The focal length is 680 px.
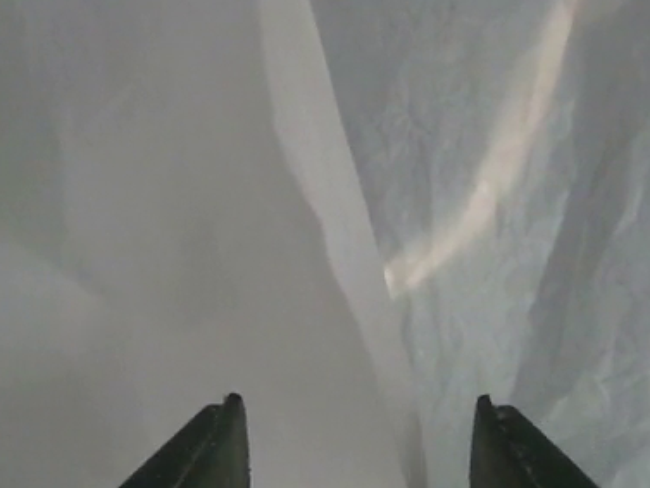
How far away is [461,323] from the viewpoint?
7.35 inches

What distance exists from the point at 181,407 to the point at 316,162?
0.076 meters

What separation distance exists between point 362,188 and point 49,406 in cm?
10.2

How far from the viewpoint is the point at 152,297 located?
187 mm

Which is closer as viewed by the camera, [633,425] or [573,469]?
[573,469]

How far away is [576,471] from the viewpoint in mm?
69

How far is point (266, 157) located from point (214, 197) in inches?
0.71

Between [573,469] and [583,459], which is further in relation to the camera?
[583,459]

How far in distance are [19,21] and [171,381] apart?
0.363ft

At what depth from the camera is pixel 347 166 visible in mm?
189

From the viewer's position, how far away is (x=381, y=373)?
186 millimetres

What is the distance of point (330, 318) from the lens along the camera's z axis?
0.187m

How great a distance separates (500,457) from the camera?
78 mm

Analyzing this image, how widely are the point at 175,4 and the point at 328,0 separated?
4.4cm

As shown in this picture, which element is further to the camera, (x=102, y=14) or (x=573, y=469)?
(x=102, y=14)

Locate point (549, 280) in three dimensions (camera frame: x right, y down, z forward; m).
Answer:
(0.063, 0.010, 0.188)

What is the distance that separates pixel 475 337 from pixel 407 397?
25 mm

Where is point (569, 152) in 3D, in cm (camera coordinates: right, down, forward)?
(7.0, -2.6, 18.9)

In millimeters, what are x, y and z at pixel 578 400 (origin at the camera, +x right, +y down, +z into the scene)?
(70, 43, 186)

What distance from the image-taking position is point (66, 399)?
18.5 cm

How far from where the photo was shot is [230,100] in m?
0.191
